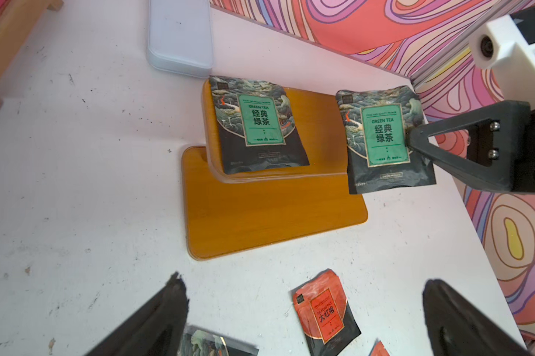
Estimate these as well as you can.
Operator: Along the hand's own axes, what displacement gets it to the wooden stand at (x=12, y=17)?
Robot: Left: 27.9 centimeters / up: 9.1 centimeters / forward: 20.3 centimeters
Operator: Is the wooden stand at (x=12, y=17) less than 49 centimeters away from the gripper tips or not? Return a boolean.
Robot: True
